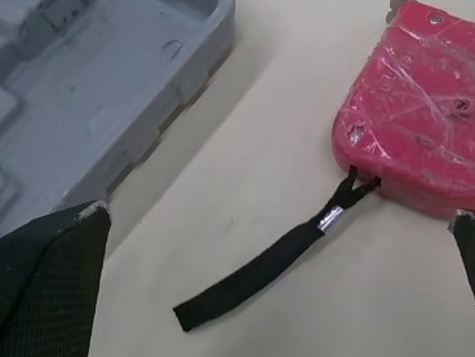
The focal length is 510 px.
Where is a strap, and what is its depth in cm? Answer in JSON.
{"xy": [232, 291], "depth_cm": 14.1}
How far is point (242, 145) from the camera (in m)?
0.161
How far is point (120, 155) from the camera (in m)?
0.151
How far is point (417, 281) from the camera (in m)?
0.136
